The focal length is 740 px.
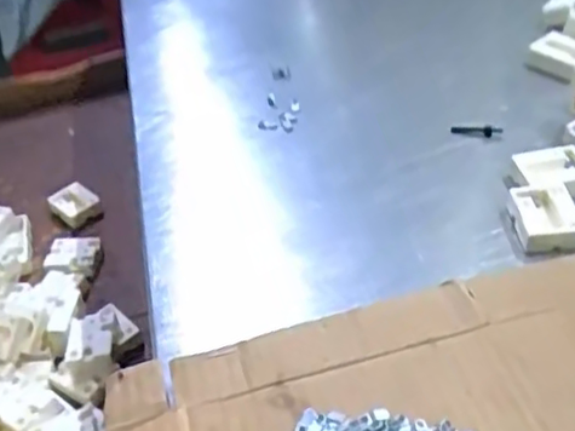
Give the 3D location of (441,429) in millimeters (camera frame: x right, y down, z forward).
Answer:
(56, 78, 270)

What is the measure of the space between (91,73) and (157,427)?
1.606 feet

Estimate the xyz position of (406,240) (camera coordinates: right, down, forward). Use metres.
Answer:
(0.059, 0.012, 0.366)

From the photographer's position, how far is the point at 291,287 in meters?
0.35

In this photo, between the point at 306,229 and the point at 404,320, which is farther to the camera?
the point at 306,229

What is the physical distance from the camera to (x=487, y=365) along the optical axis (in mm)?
296

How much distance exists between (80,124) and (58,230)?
15.4 cm

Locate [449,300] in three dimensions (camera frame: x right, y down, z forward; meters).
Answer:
(0.071, 0.037, 0.321)

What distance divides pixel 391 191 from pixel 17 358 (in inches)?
10.16

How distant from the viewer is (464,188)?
399 mm

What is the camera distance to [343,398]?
0.29 meters

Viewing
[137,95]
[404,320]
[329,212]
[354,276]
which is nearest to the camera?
[404,320]

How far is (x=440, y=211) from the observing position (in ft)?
1.26

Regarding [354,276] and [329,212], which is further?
[329,212]

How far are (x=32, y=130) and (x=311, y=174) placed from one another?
0.40 metres

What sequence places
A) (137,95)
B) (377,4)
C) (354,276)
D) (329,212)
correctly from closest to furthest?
1. (354,276)
2. (329,212)
3. (137,95)
4. (377,4)

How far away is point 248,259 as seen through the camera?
365mm

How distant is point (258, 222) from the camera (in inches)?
15.17

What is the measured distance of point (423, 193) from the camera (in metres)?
0.40

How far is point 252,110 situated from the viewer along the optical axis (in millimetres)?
461

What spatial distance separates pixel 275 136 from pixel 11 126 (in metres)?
0.38

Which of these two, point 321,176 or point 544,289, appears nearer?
point 544,289

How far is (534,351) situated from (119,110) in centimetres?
49.3
